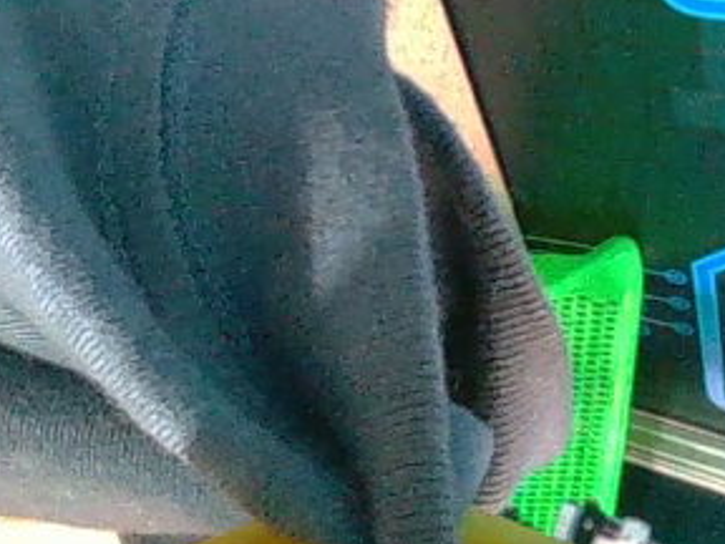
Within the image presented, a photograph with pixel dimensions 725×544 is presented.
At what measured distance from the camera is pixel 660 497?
96.2cm

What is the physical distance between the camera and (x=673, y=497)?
95.8 cm

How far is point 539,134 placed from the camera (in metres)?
0.70

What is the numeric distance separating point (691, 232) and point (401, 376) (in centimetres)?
69.7

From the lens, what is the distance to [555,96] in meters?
0.66

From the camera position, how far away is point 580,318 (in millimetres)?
785

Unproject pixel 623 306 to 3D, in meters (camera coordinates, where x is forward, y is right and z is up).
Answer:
(0.771, 0.204, -0.026)

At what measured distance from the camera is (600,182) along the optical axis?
0.71 m

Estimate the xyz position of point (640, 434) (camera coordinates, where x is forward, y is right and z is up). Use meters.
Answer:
(0.982, 0.275, -0.160)

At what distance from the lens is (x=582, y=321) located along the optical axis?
787mm

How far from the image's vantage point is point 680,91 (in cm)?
60.0

